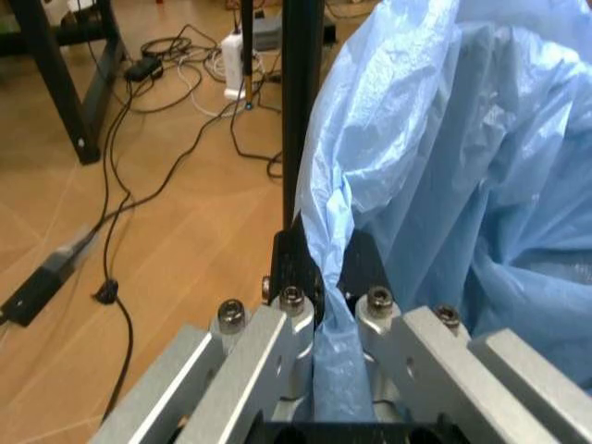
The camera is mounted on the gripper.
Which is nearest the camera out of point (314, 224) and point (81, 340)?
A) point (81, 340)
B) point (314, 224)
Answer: B
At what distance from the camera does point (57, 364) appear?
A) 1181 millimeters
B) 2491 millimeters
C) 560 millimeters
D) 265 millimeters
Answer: C
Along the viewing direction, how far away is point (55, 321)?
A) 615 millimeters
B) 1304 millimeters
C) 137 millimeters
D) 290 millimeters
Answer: A
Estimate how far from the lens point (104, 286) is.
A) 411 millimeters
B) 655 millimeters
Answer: B
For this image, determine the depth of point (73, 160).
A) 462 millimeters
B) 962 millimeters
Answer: B
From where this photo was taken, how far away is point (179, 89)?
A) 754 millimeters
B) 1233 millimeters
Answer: B
